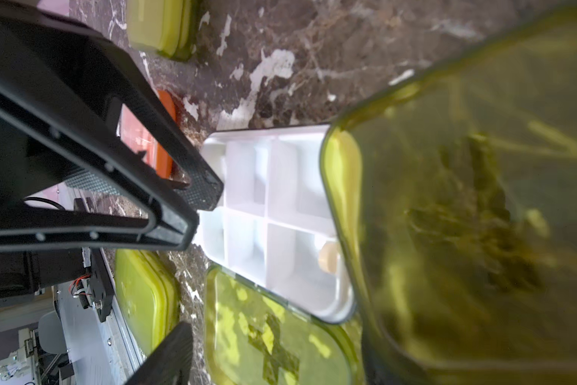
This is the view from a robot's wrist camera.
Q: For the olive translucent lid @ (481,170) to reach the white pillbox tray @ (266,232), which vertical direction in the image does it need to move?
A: down
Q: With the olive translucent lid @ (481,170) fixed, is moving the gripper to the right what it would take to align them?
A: yes
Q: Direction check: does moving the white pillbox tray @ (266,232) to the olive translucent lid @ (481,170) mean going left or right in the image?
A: right
